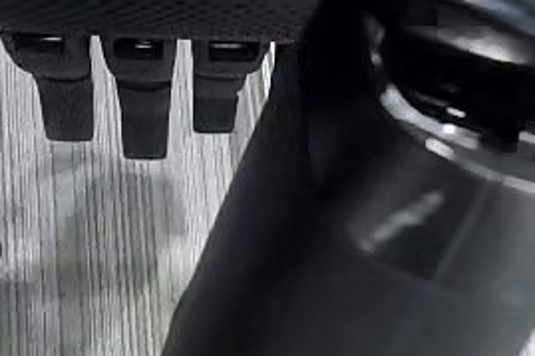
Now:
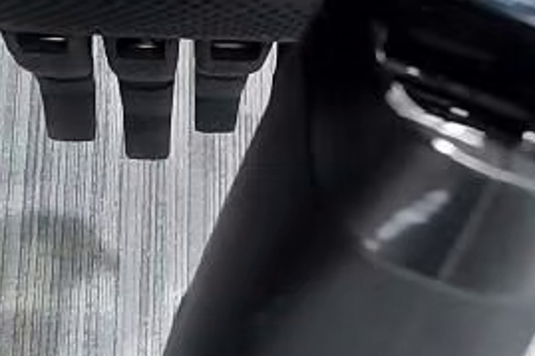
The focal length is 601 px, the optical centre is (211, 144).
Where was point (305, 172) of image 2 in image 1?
on the gripper
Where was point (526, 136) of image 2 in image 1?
on the gripper
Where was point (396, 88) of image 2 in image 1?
on the gripper
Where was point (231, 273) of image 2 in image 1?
on the gripper
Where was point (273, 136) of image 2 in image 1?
on the gripper
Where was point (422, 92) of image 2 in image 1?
on the gripper
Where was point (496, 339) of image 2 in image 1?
on the gripper
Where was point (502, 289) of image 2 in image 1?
on the gripper
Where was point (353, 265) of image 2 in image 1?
on the gripper
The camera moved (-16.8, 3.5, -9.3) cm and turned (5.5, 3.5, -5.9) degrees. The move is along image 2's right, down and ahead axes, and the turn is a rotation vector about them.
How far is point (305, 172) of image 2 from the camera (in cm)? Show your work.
In image 1: it moves with the camera, so can't triangulate
Depth by eye ~ 6.7 cm
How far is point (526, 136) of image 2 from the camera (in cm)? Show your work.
In image 1: it moves with the camera, so can't triangulate
Depth by eye ~ 6.3 cm
